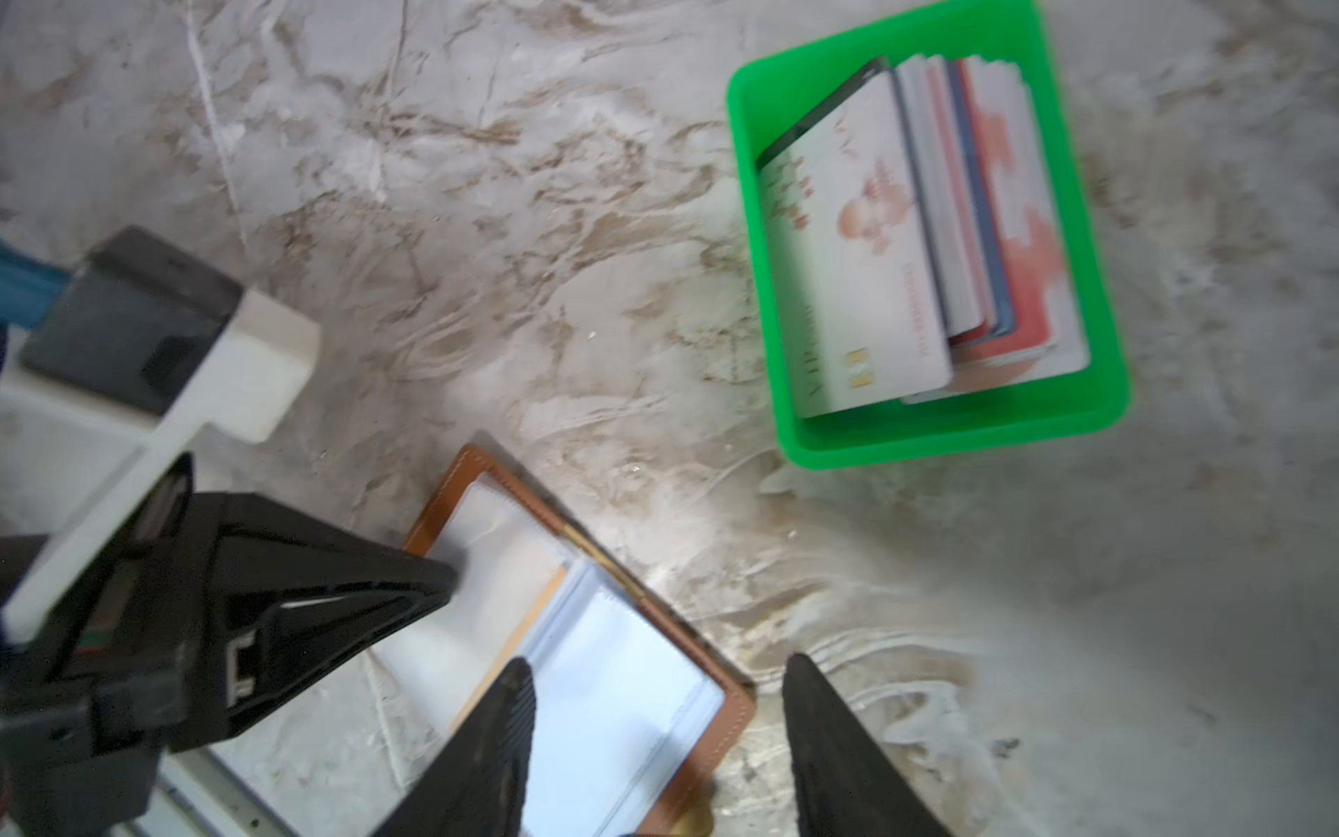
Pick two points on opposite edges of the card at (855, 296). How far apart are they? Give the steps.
Physical size ~ 10.0 cm
Edge pixels: (818, 107), (876, 402)
Size in pixels = sqrt((876 - 818)**2 + (402 - 107)**2) = 301 px
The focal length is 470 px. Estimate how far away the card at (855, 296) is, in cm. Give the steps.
Distance = focal length * physical size / size in pixels = 470 * 10.0 / 301 = 15.6 cm
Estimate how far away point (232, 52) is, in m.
0.278
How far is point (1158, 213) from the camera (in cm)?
16.5
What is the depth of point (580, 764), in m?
0.188
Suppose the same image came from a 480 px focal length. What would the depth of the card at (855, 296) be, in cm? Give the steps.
Distance = focal length * physical size / size in pixels = 480 * 10.0 / 301 = 15.9 cm
